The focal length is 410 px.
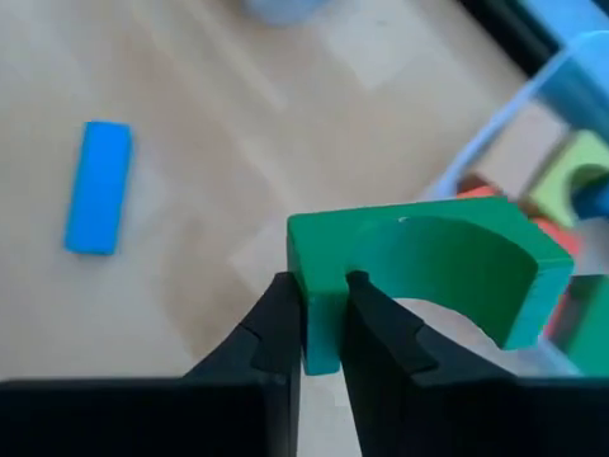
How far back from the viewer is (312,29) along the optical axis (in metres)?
0.28

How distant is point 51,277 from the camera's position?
22.5cm

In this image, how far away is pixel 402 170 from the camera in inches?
10.68

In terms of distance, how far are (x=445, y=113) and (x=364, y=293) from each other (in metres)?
0.23

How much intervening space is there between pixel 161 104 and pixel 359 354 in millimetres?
223

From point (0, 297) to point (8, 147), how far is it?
0.292 feet

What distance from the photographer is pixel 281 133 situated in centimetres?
26.2

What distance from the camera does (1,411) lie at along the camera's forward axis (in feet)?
0.11

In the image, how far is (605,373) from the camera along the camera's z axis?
0.23m

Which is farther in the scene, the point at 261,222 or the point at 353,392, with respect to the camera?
the point at 261,222

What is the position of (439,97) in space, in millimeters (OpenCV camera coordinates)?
(91, -89, 285)

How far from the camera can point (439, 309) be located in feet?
0.85

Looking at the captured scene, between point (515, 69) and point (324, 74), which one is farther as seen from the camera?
point (515, 69)

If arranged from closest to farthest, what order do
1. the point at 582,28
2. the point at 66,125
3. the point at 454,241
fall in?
the point at 454,241 → the point at 66,125 → the point at 582,28

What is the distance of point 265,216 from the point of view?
25.2 centimetres

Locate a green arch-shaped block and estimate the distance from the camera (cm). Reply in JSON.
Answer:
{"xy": [425, 276], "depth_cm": 12.5}

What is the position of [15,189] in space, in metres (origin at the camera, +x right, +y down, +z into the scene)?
(-0.171, -0.023, 0.229)

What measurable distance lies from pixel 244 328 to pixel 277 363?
1.4 cm
